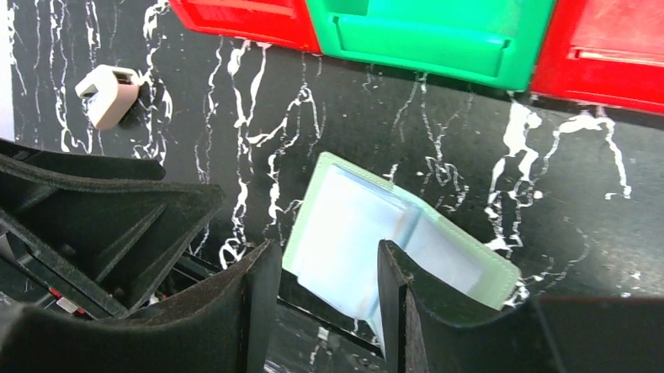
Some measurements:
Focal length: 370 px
- A tool is carried from the sleeves at column 359, row 227 straight over to the small pinkish-white clip at column 107, row 83. Does it head right or left in the picture?
- Left
- A cursor meant for the small pinkish-white clip at column 107, row 83 was placed on the sleeves at column 359, row 227 by mistake. Which direction, as seen in this photo, corrects it: right or left?
- Left
